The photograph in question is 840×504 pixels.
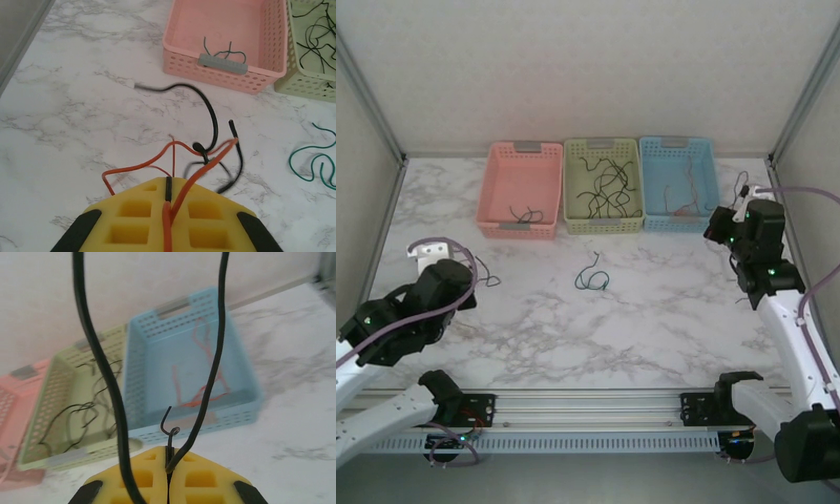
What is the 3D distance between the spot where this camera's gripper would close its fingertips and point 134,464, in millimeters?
24

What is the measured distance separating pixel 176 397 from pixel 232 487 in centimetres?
34.7

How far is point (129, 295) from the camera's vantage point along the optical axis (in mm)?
476

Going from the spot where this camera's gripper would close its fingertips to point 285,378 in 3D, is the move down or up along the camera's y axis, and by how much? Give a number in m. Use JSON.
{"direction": "up", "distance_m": 0.037}

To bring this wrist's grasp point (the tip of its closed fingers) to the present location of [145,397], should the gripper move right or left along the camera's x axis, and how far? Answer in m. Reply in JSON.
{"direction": "left", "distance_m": 0.047}

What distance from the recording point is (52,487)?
0.402 meters

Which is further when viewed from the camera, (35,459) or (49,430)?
(49,430)

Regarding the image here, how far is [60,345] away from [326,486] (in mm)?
630

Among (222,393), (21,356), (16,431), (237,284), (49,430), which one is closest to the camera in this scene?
(222,393)

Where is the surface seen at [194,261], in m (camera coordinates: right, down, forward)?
(0.055, -0.247, 0.432)

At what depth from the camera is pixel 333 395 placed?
0.308 m

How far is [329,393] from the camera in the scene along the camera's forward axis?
311 millimetres

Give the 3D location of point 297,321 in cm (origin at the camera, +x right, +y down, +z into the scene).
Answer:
(25.5, -11.4, 40.4)

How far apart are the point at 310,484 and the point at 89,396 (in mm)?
451

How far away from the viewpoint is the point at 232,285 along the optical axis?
1.582ft

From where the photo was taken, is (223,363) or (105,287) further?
(105,287)

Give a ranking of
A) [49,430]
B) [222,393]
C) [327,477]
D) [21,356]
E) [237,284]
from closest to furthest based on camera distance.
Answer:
[327,477] < [222,393] < [49,430] < [237,284] < [21,356]

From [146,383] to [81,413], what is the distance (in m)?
0.170

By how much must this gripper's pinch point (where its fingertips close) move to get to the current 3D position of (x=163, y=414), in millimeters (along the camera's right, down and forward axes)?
(-8, 30, 302)

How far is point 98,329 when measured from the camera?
1.775ft

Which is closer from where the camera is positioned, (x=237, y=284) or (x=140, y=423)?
(x=140, y=423)

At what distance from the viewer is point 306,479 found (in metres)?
0.265

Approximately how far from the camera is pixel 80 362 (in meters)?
0.545

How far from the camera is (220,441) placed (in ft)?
1.086

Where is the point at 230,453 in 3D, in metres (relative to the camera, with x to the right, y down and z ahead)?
(0.095, 0.113, 0.316)

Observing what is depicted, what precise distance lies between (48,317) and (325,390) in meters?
0.586

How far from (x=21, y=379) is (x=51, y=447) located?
0.825 feet
